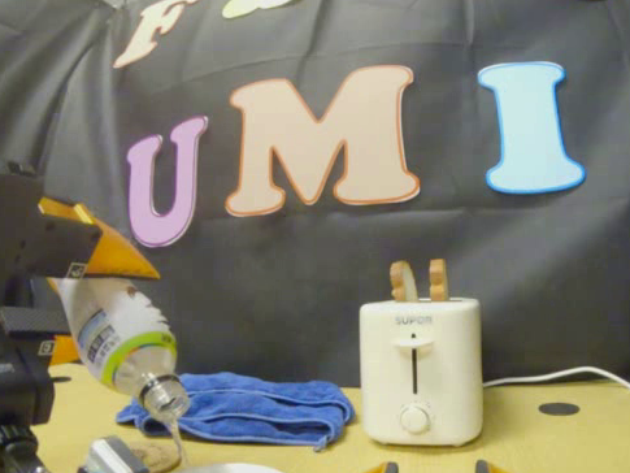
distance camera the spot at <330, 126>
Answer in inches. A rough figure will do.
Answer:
Around 32 in
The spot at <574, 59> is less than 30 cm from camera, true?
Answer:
No
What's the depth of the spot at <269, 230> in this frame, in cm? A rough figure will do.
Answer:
Around 81 cm
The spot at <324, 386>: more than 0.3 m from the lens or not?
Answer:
Yes
